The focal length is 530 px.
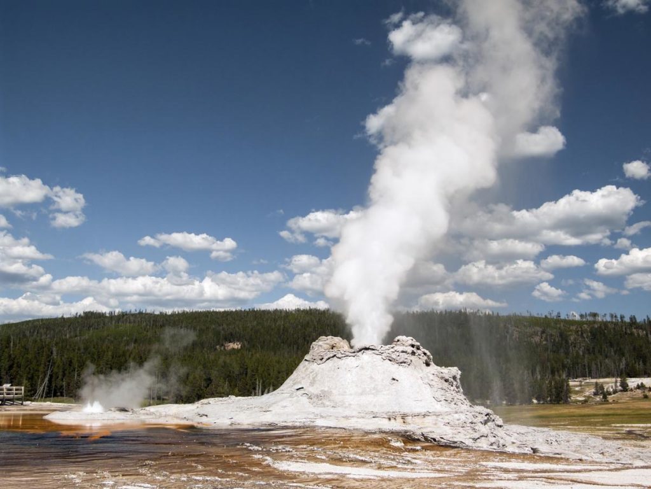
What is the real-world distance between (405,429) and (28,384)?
67.6 m

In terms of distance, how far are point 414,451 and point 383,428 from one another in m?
5.68

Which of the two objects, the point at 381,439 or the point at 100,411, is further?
the point at 100,411

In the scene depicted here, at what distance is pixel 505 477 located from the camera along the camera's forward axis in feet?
60.6

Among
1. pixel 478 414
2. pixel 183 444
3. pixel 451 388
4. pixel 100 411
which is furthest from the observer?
pixel 100 411

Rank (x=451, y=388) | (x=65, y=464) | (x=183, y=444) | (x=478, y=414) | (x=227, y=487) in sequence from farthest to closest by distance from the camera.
(x=451, y=388), (x=478, y=414), (x=183, y=444), (x=65, y=464), (x=227, y=487)

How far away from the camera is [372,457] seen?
74.5 feet

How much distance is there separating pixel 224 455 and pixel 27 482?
8.16 meters

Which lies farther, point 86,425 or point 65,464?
point 86,425

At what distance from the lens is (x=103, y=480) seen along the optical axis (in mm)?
16594

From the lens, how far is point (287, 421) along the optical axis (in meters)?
34.0

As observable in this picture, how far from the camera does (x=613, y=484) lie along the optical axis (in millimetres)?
17391

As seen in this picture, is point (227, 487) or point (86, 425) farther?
point (86, 425)

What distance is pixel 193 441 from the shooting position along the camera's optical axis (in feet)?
88.6

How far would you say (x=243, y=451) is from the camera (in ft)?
78.1

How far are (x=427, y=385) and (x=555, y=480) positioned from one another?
62.3ft

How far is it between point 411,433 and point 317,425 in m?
6.04

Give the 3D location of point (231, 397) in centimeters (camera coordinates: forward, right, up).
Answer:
(4753, -844, -1367)

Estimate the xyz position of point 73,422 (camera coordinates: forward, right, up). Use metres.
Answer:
(38.09, -18.06, -12.73)

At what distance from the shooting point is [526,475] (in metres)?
18.9

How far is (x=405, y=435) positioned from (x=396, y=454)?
5.34 m

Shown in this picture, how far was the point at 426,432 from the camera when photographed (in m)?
30.0

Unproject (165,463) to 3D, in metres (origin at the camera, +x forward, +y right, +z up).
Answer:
(20.28, -6.10, -8.33)
